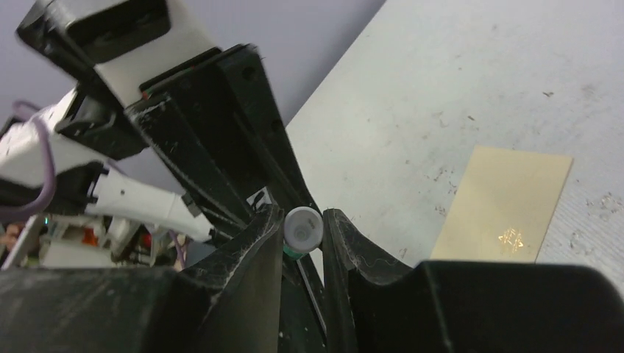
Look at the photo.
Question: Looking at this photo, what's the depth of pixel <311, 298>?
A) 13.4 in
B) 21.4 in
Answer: B

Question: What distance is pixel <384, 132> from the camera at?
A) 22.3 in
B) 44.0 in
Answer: A

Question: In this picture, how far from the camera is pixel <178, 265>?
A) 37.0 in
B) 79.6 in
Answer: A

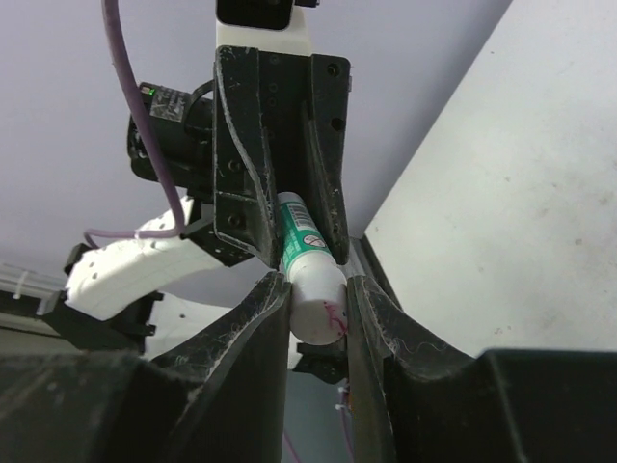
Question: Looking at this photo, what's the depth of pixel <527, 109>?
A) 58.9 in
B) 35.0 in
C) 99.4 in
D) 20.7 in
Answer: D

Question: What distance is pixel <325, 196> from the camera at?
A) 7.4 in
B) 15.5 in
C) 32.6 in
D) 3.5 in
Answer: A

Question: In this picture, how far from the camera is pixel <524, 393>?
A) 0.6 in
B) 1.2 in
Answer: B

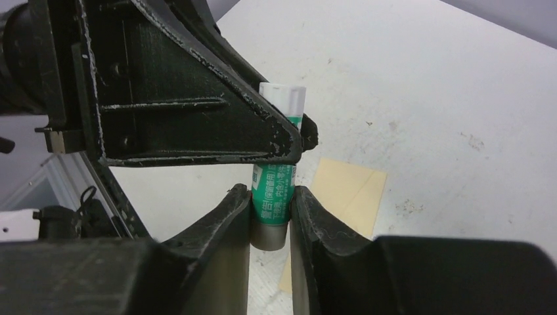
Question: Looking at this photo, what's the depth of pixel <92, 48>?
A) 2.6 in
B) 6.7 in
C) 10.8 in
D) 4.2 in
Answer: D

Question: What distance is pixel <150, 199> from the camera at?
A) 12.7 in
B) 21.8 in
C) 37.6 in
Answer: B

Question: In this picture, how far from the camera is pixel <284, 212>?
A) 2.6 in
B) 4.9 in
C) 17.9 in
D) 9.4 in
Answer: B

